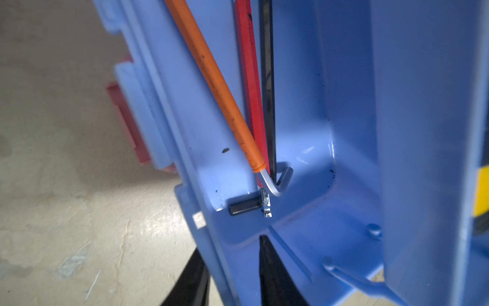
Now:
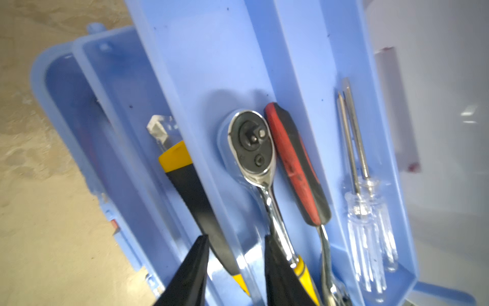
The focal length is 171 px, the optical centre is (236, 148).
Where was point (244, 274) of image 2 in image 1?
moved
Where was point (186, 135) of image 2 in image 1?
moved
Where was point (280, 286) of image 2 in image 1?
on the gripper
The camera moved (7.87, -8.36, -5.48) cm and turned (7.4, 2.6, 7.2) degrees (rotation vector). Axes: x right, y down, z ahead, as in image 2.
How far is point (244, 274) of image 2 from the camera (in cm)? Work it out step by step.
Same point in image 1: it moved, so can't triangulate
Depth by eye ≈ 8.0 cm
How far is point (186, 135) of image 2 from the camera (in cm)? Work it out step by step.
Same point in image 1: it moved, so can't triangulate
Depth by eye ≈ 6.9 cm
